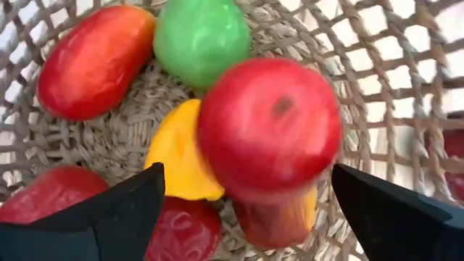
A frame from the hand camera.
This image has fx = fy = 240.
Along the camera's left-right direction, which way would the red-to-orange elongated fruit located at <100, 54> have to move to get closer to the red fruit located at <270, 131>: right or left? Answer: Right
After swapping the positions of the red apple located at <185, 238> and the red-to-orange elongated fruit located at <100, 54> in an editor, which side of the red-to-orange elongated fruit located at <100, 54> is the red apple on, right or left? Answer: Left
Compared with the red fruit located at <270, 131>, does the red-to-orange elongated fruit located at <100, 54> need the focus ring turned more toward minimum focus? Answer: No
Wedging a spacer between the red apple and the red fruit located at <270, 131>, should it be placed just right or left of the red fruit located at <270, 131> in the image? Answer: Left
If you crop this photo a little at a time from the bottom edge, which of the red apple or the red fruit located at <270, 131> gets cut off first? Answer: The red apple
A helper must lay a rope straight from the camera to one object. Which requires the shortest rope, the red fruit located at <270, 131> or the red-to-orange elongated fruit located at <100, 54>? Answer: The red fruit
